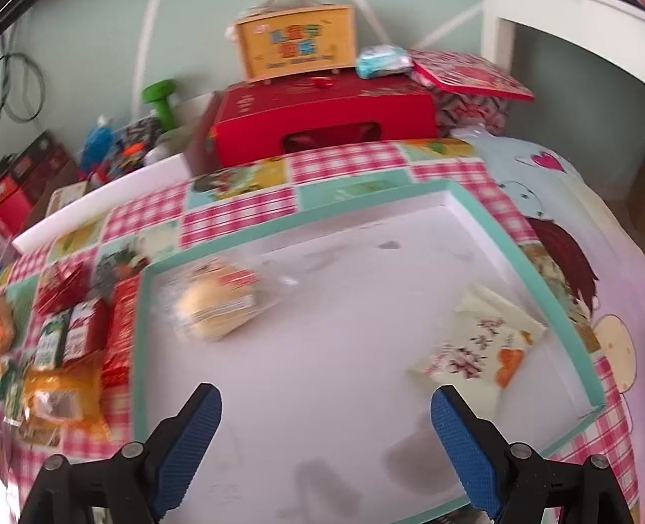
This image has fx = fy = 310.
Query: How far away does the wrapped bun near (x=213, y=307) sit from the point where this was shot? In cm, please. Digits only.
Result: 18.3
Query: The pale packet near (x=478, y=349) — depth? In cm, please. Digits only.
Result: 16.4
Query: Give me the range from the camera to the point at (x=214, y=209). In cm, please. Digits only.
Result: 31.1
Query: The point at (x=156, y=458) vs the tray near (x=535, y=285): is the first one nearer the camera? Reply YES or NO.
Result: YES
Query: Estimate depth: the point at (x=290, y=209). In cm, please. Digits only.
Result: 29.7
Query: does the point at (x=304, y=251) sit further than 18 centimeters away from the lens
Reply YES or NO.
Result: YES
